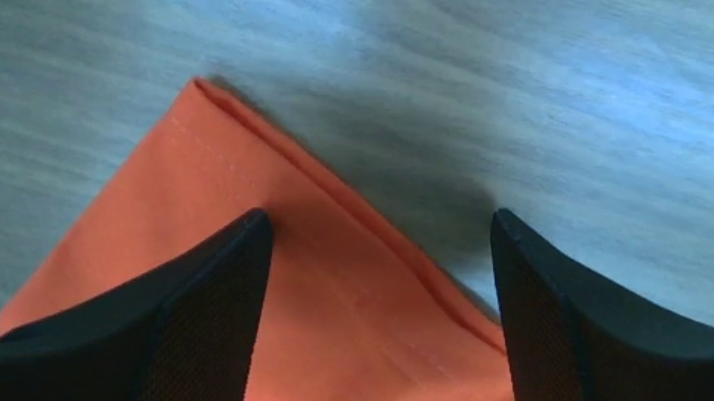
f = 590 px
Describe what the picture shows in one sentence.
Two dark gripper fingers are spread apart over a folded orange cloth lying on a grayish surface with a wood-grain look.
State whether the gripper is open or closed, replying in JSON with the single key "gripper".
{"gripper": "open"}
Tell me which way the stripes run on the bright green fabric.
The fabric is plain orange, not striped green.
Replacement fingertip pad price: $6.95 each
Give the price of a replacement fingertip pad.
$6.95 each
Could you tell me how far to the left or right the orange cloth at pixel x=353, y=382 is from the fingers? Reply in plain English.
For the orange cloth at pixel x=353, y=382: 0.7 cm to the left.
